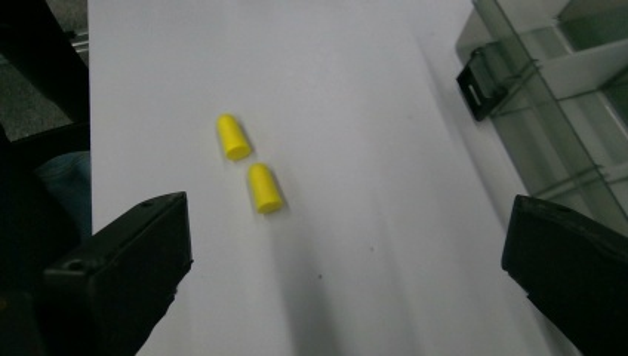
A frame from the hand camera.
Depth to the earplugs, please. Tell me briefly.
The range from the camera to the earplugs is 152 mm.
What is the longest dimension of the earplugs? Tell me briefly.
Judging from the image, the earplugs is about 25 mm long.
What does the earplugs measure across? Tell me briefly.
To fit around the earplugs, the fingers should spread 12 mm.
